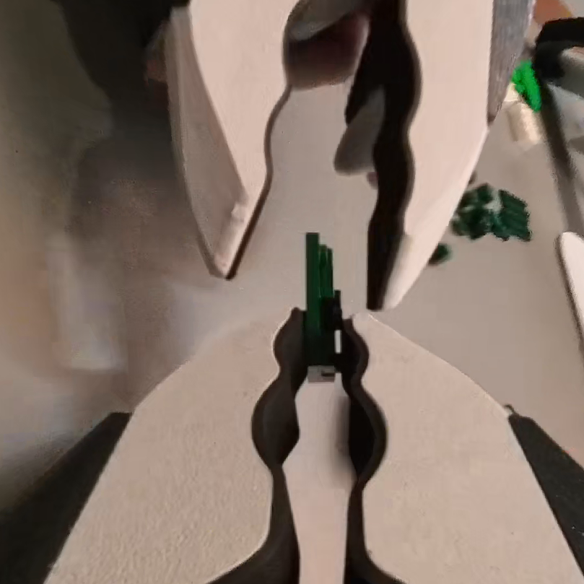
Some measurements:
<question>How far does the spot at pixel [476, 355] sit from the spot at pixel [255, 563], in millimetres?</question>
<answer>I get 242mm.</answer>
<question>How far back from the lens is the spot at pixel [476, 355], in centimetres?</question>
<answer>That's 29cm.</answer>
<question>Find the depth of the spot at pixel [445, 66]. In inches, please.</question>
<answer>About 6in from the camera.</answer>
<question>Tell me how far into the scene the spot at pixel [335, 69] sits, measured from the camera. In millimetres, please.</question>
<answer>Somewhere near 203mm.</answer>
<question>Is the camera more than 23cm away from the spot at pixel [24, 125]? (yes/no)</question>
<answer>no</answer>
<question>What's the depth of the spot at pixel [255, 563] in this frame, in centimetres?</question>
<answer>It's about 7cm away.</answer>
